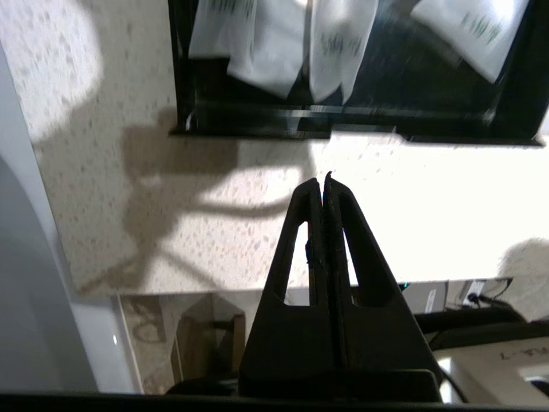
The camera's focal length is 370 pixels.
**Checking: how far is the spot at pixel x=477, y=205 from my camera right now, in inches?**
11.1 inches

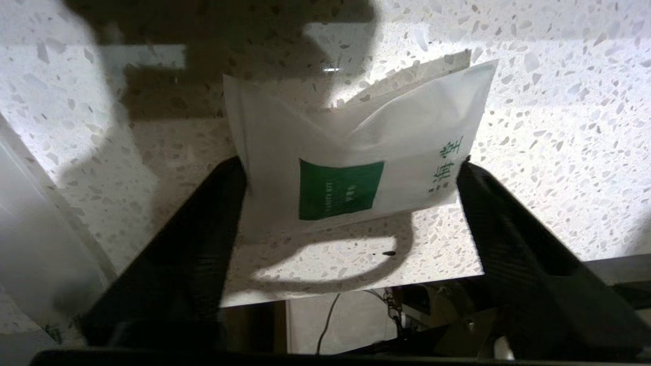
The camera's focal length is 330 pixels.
**Checking: how far is the spot at pixel x=483, y=66 from my camera right now, in inches?**
4.6 inches

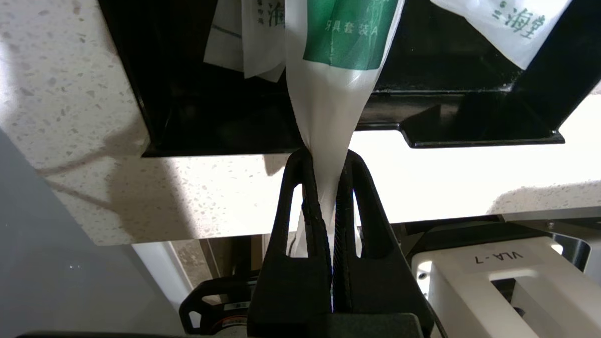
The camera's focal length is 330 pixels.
**Checking: how far is the spot at pixel x=429, y=166 from my camera right now, in inches?**
9.8 inches

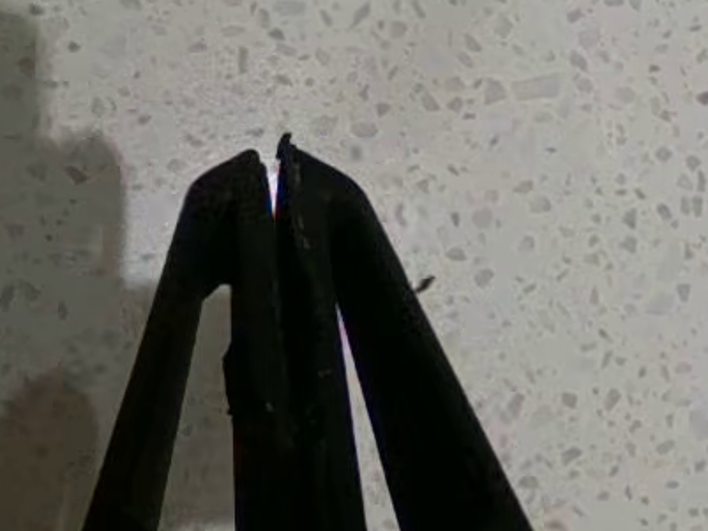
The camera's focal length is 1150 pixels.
**Checking: how far is the spot at pixel x=497, y=385 from my camera right now, in inches?**
10.6 inches

